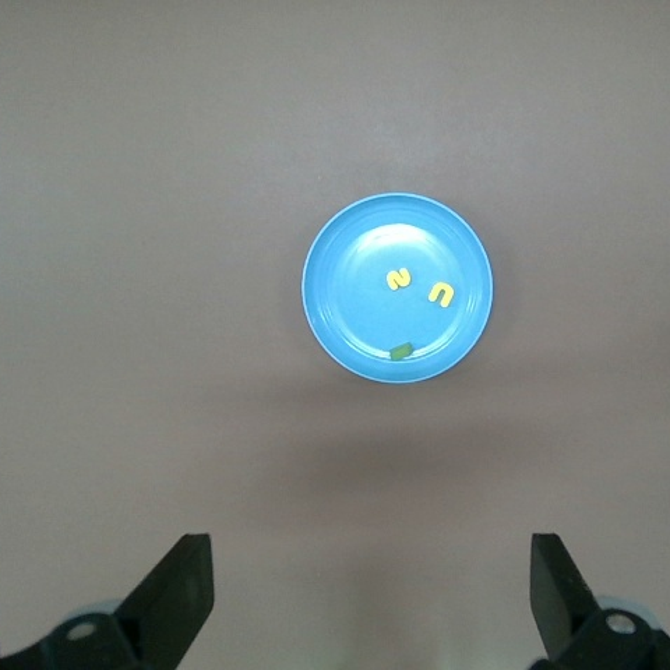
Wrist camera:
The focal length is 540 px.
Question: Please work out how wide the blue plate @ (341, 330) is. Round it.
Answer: Approximately 20 cm

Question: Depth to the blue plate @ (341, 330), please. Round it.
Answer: Approximately 58 cm

